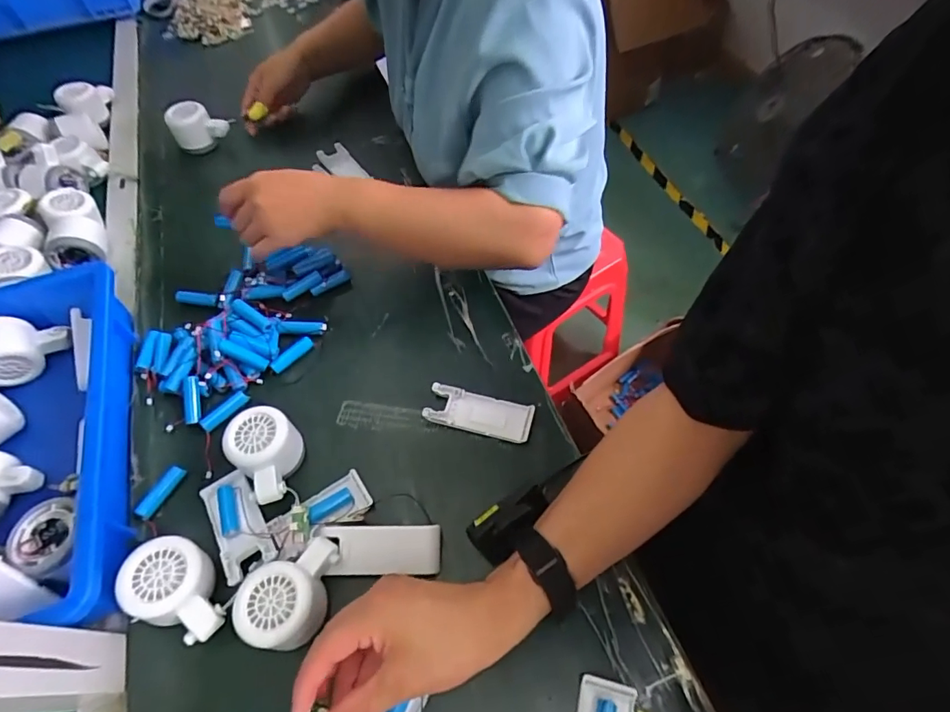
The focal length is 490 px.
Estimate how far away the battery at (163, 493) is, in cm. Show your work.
Opposite edges: (181, 467), (139, 517)
Actual size: about 5.9 cm
Size in the image = sqrt((181 - 139)^2 + (517 - 467)^2) = 65 px
Depth = focal length * actual size / size in the image = 490 * 5.9 / 65 = 44.5 cm
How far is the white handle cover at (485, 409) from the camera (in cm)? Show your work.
Opposite edges: (422, 409), (529, 435)
Actual size: about 10.8 cm
Size in the image = sqrt((529 - 422)^2 + (435 - 409)^2) = 110 px
Depth = focal length * actual size / size in the image = 490 * 10.8 / 110 = 48.1 cm
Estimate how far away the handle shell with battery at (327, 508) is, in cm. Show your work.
Opposite edges: (274, 545), (366, 487)
Actual size: about 9.3 cm
Size in the image = sqrt((366 - 274)^2 + (545 - 487)^2) = 109 px
Depth = focal length * actual size / size in the image = 490 * 9.3 / 109 = 41.8 cm
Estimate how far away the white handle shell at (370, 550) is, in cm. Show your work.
Opposite edges: (315, 535), (440, 533)
Actual size: about 10.4 cm
Size in the image = sqrt((440 - 315)^2 + (535 - 533)^2) = 125 px
Depth = focal length * actual size / size in the image = 490 * 10.4 / 125 = 40.8 cm
